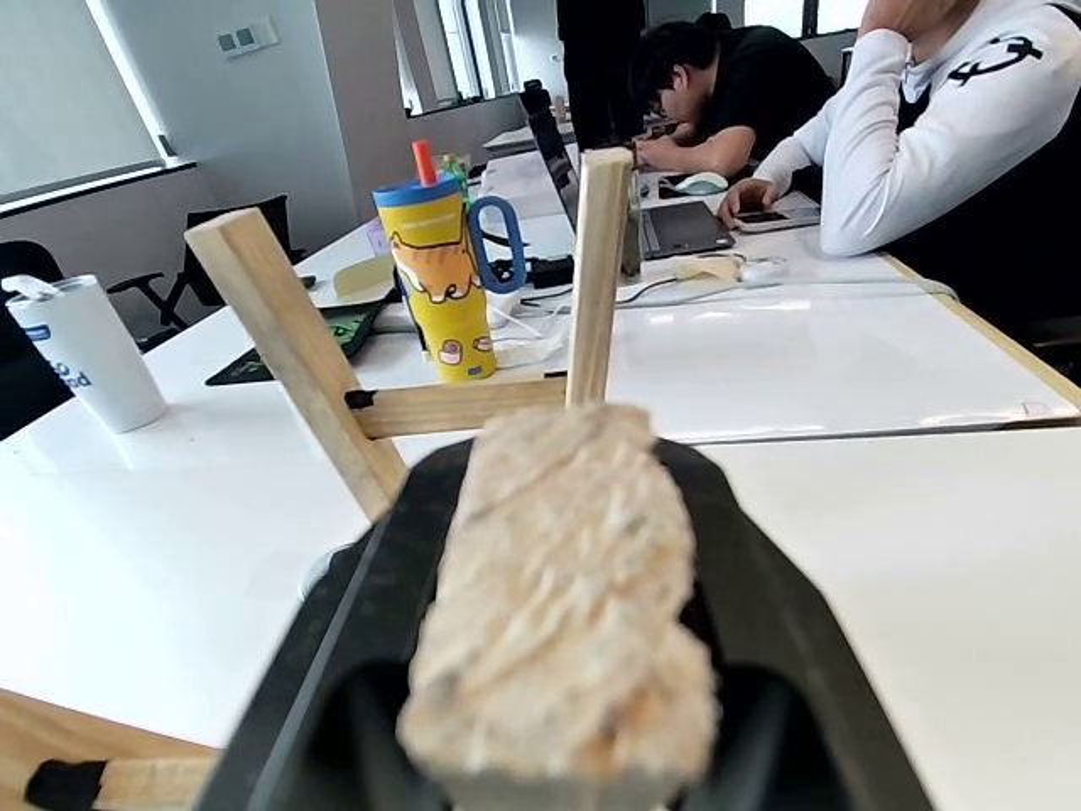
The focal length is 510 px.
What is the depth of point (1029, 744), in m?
0.212
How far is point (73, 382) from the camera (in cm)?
57.9
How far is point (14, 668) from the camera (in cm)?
33.2
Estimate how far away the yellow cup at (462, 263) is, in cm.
52.3
